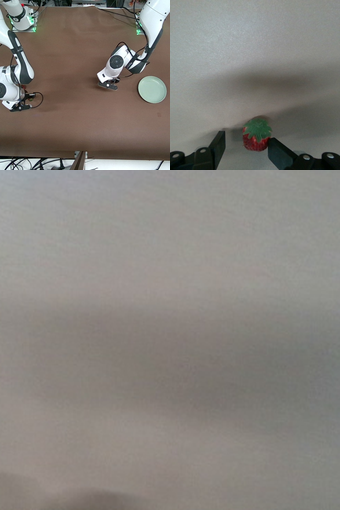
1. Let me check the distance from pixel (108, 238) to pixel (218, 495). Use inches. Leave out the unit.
3.4
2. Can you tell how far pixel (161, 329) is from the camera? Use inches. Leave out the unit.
6.3
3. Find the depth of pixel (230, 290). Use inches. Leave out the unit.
6.3
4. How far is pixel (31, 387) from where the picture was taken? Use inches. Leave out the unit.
6.3
